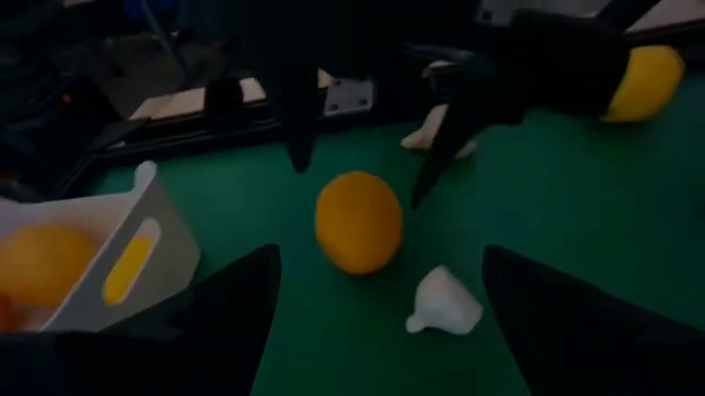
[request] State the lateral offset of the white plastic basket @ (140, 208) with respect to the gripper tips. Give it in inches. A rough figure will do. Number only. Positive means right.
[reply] -6
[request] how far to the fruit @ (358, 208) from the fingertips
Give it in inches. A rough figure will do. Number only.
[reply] 4
